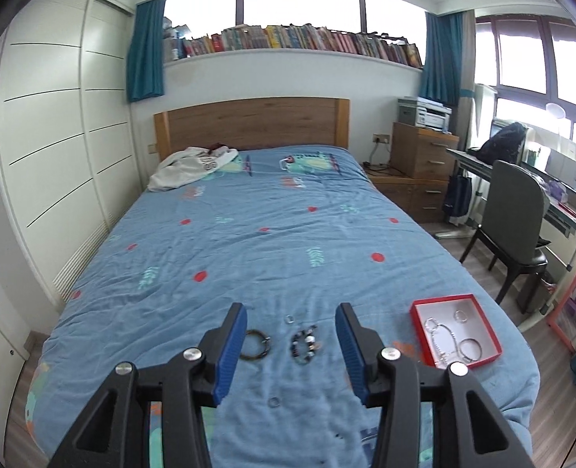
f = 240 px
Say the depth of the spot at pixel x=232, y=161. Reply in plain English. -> Estimated at 1.500 meters.
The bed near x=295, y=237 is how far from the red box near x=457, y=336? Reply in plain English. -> Roughly 0.608 meters in a straight line.
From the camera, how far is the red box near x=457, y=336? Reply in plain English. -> I'd estimate 0.443 meters.
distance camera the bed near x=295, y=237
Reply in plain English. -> It's roughly 0.842 meters from the lens.
